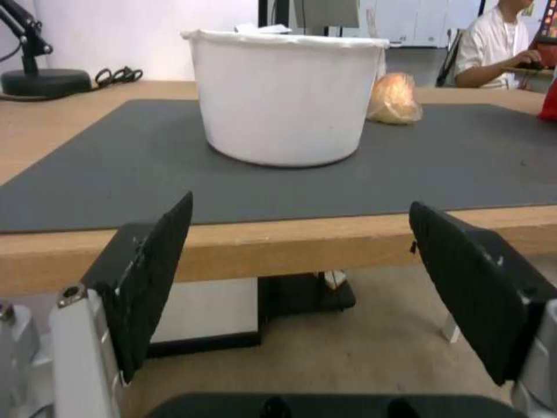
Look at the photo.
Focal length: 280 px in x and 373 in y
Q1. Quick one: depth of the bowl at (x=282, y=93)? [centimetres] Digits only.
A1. 26.1

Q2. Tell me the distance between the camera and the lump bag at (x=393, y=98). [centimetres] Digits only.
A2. 44.0

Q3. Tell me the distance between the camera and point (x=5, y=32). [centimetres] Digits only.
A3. 64.8

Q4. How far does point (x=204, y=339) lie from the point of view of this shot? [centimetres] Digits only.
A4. 112.1

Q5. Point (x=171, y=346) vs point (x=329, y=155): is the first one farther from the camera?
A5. yes

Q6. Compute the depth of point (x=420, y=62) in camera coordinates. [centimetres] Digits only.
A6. 305.7

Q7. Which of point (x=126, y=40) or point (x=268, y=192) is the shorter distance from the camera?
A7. point (x=268, y=192)

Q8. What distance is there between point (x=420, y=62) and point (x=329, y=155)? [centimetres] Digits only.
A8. 335.4

